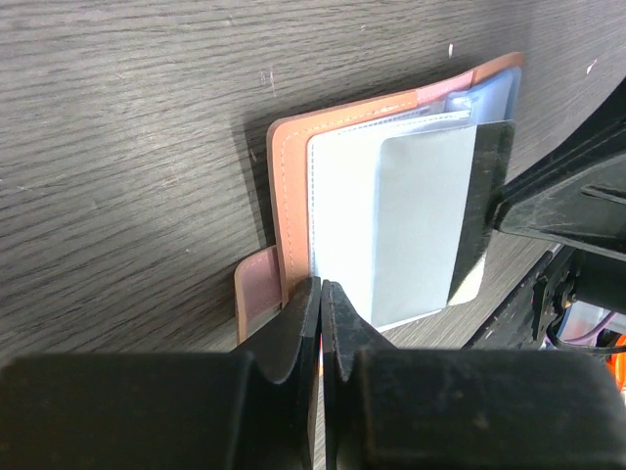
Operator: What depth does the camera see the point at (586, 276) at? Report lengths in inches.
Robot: 16.4 in
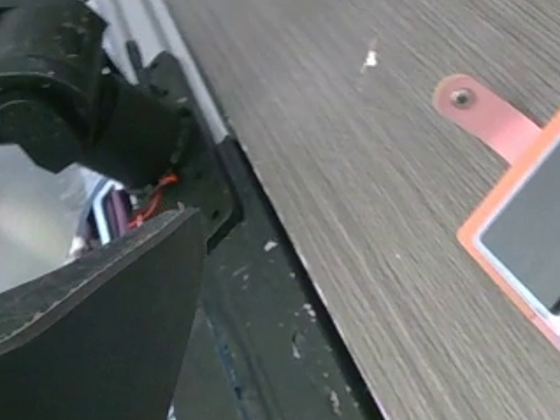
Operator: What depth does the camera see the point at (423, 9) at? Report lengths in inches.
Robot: 16.5 in
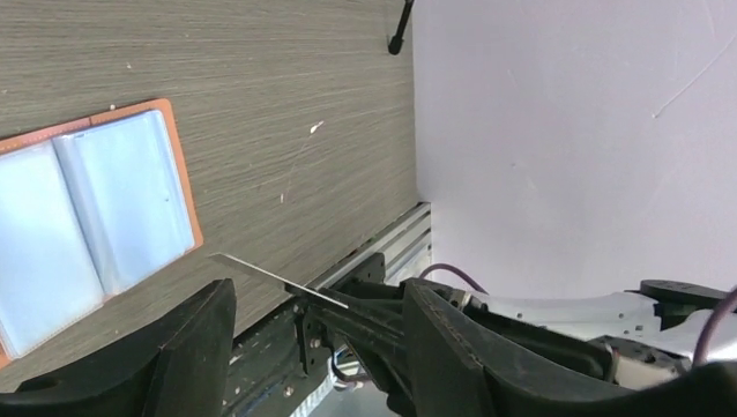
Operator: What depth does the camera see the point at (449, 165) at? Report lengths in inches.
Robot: 31.2 in
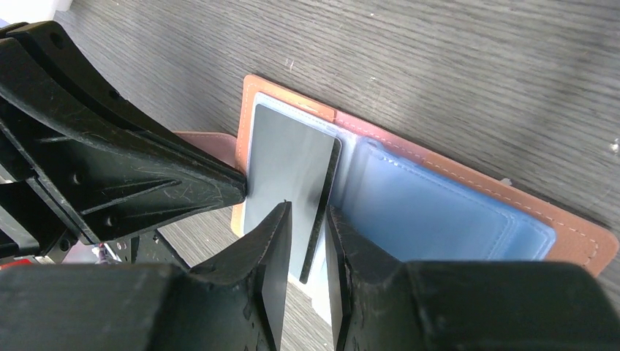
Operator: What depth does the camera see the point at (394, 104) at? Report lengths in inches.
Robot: 4.8 in
